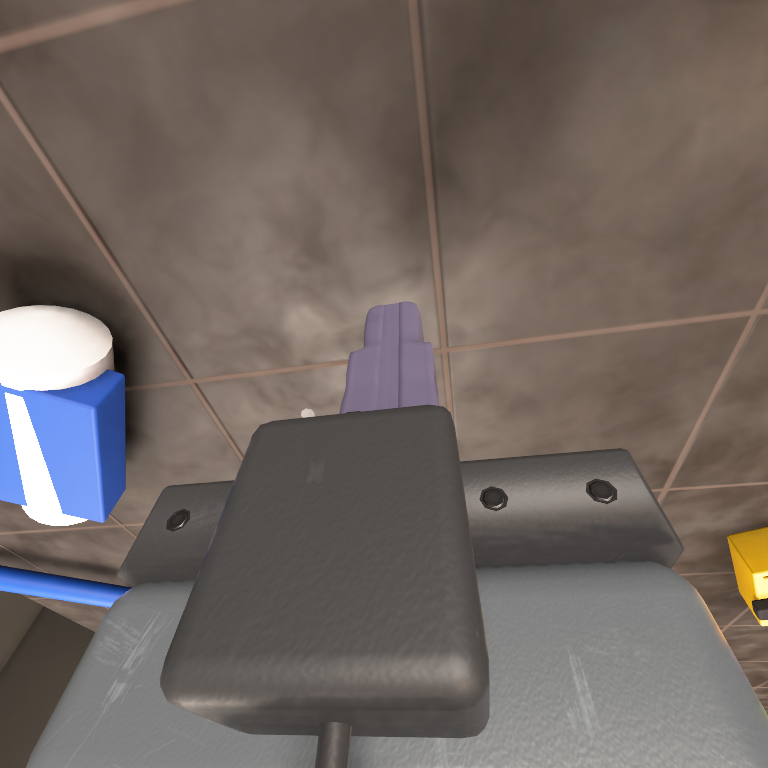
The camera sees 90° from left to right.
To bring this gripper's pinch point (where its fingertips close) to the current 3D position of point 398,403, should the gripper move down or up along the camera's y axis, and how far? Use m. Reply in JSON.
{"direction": "down", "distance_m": 0.026}

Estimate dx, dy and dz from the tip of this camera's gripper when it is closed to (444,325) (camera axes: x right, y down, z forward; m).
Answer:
(0.028, -0.011, 0.051)

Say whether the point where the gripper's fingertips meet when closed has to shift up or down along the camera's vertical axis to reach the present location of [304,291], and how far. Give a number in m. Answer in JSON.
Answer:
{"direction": "up", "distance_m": 0.027}

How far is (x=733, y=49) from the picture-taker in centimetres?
13.2

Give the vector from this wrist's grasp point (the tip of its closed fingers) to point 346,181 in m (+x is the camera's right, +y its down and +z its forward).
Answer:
(-0.022, -0.066, 0.006)

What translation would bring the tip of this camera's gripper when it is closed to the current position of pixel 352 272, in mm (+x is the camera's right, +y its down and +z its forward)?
(-21, -35, 33)

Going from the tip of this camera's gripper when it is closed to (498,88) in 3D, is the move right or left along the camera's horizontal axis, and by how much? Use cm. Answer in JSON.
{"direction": "right", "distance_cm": 3.7}

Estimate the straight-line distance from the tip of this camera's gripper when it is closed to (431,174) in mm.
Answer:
69

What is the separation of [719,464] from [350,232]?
1.005ft

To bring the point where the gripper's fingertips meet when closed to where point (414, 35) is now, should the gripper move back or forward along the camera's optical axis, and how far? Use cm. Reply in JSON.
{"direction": "back", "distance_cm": 2.4}

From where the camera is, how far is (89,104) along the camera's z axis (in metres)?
0.15

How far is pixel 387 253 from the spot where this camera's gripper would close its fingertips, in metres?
0.05

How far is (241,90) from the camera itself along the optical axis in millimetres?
144

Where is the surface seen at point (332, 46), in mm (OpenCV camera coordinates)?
(-18, -120, 135)

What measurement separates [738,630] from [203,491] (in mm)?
705

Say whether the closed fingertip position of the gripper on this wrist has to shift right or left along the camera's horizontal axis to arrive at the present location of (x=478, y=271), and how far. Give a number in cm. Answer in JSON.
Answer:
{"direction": "right", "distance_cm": 4.1}

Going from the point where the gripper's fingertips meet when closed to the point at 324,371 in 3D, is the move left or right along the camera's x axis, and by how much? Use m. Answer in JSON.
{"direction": "left", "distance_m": 0.042}

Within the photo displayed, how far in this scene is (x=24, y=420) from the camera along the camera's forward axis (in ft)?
0.62

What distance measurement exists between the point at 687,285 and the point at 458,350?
11.5 centimetres

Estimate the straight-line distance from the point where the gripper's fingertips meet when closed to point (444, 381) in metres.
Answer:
0.09
